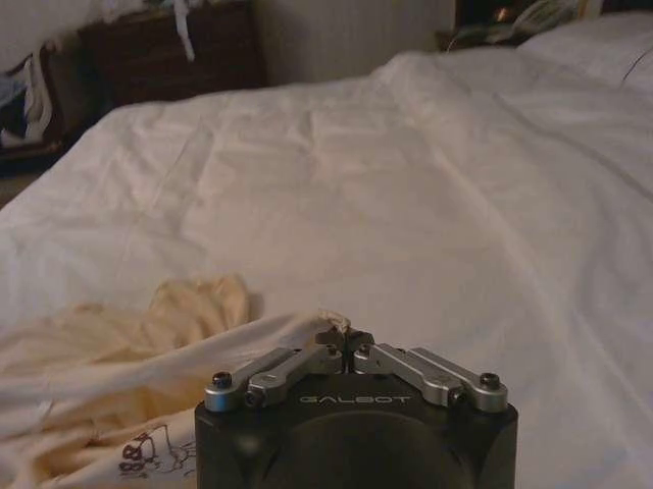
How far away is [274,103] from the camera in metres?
1.405

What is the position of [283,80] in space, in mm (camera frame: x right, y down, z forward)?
(-314, -1407, 3362)

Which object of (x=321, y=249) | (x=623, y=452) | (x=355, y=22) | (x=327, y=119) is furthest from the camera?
(x=355, y=22)

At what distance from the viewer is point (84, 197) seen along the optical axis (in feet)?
3.077

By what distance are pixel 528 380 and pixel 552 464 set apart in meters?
0.081

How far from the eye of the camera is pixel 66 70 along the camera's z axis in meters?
2.699

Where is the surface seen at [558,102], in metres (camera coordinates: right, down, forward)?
(0.497, -0.303, 0.824)

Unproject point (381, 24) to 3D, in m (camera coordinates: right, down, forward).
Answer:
(0.499, -1.828, 3.253)

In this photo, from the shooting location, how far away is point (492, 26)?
202.7cm

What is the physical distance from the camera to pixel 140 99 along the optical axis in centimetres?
290.1

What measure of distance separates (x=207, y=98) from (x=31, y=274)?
106.6 cm

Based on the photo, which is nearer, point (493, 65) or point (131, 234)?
point (131, 234)

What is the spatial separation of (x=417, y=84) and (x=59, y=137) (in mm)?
2657

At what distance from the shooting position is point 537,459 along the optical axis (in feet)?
1.099

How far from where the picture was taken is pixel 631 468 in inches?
12.37

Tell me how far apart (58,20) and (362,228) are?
11.656 feet

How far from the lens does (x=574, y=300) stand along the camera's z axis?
439 mm

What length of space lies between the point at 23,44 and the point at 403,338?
12.866 feet

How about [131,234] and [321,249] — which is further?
[131,234]

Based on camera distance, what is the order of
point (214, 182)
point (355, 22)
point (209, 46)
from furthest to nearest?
point (355, 22)
point (209, 46)
point (214, 182)

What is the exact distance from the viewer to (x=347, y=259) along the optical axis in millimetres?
608

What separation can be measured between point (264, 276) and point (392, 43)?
332.0cm
